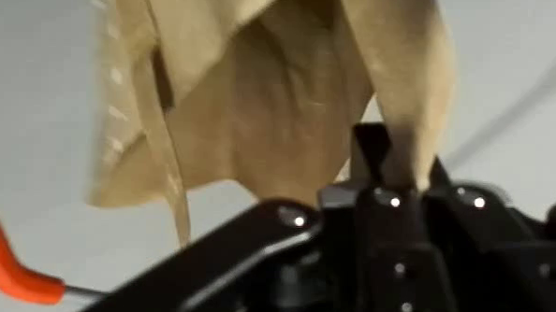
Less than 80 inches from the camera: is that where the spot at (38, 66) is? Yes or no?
Yes

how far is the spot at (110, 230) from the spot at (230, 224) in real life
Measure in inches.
29.6 inches

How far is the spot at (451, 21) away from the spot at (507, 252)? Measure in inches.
26.8 inches

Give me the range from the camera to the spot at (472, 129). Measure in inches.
26.8 inches

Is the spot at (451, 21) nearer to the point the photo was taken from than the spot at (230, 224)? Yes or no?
No

